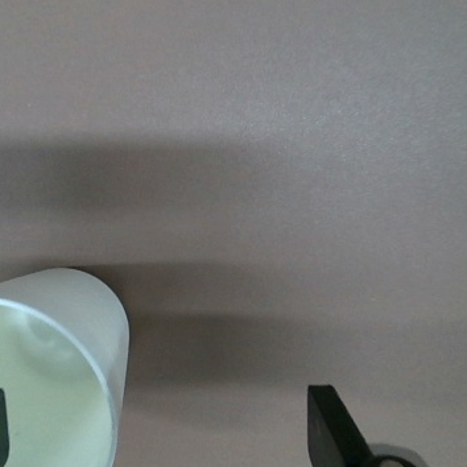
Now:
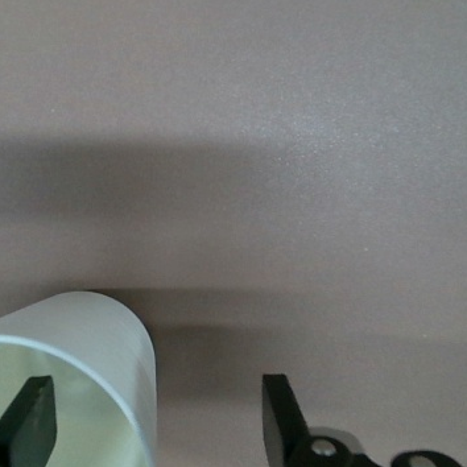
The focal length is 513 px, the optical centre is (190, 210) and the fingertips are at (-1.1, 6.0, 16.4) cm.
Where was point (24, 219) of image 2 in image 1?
[9, 206]
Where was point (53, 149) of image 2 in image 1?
[32, 141]
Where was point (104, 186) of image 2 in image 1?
[82, 174]
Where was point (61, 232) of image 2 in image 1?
[44, 217]
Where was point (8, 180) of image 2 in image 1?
out of view
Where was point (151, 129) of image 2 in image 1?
[126, 123]
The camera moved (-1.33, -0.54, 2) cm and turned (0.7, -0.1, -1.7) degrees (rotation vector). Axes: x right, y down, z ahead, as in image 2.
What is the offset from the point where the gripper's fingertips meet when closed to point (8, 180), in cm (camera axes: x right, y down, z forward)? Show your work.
Match in image 1: out of view, so can't triangulate
Depth ≈ 19.7 cm
Right of the camera = (x − centre x) × depth ÷ focal length = (8 − 190) × 19.7 ÷ 513 = -7.0 cm
Down from the camera = (y − centre y) × depth ÷ focal length = (180 − 210) × 19.7 ÷ 513 = -1.2 cm
Offset = (right, down, depth) − fingertips = (-7.0, -1.2, 19.7) − (-1.1, 6.0, 16.4) = (-5.9, -7.2, 3.3) cm
Between the fingers? no
